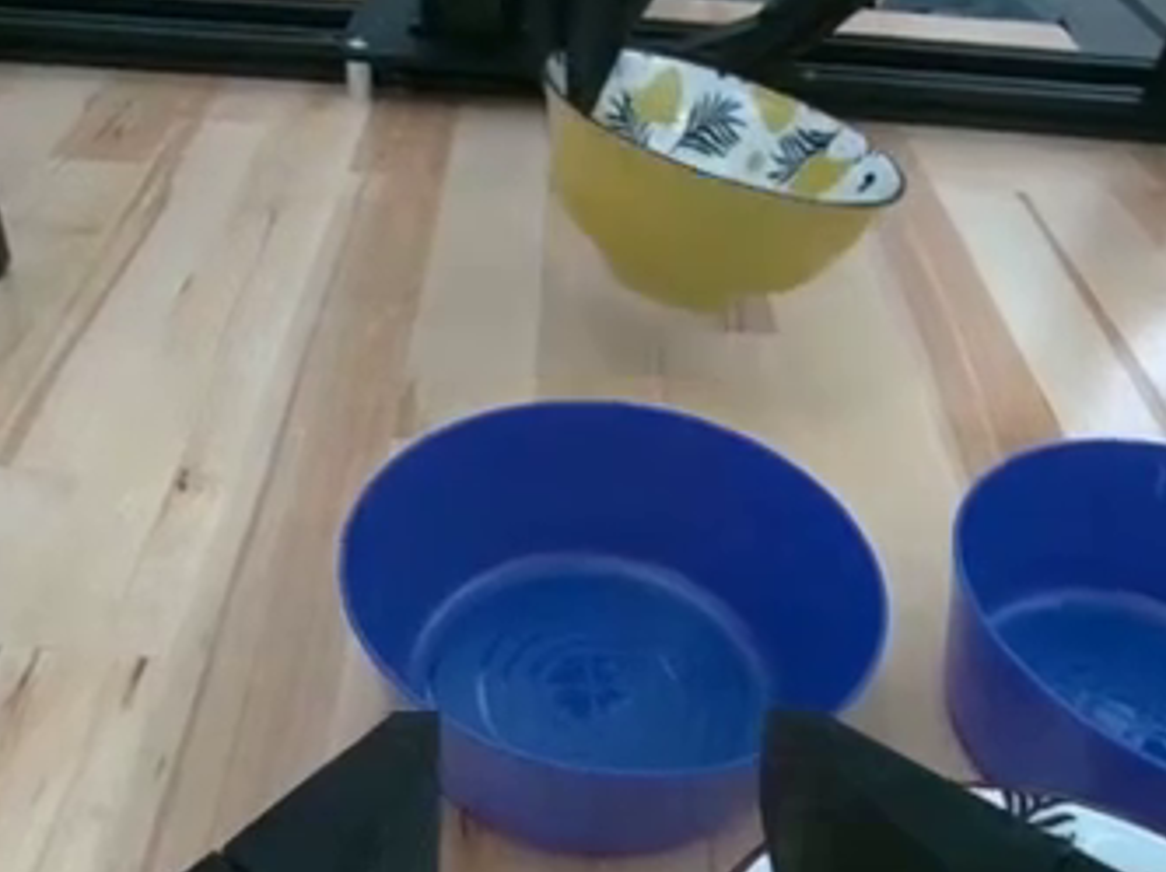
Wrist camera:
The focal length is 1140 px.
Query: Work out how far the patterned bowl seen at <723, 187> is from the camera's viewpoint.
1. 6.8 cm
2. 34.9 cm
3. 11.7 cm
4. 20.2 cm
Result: 2
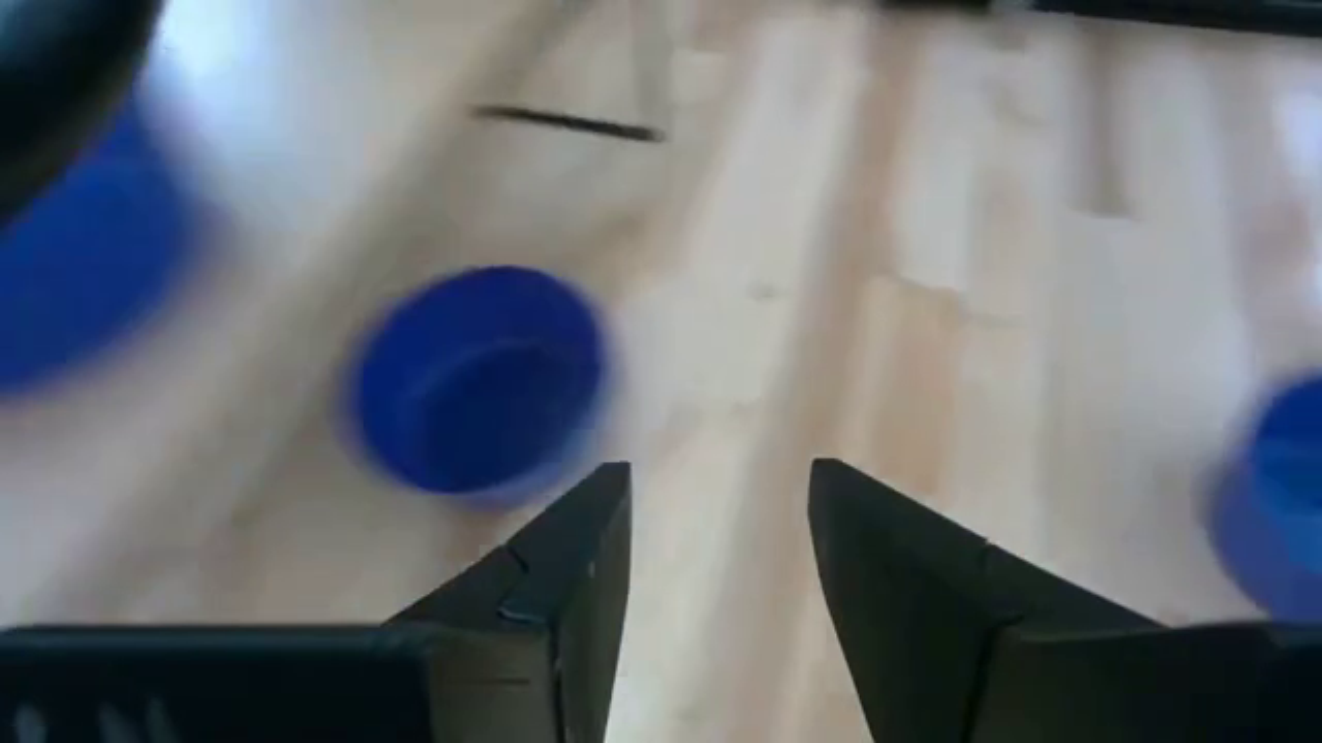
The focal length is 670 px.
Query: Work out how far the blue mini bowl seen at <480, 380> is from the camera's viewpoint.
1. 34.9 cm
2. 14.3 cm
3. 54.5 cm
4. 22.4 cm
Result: 1
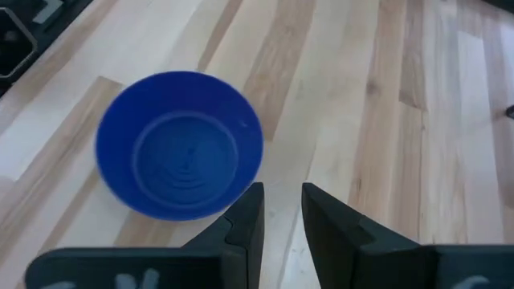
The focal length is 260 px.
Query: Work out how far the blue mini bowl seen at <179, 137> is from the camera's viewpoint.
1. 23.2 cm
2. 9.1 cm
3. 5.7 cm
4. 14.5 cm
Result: 1
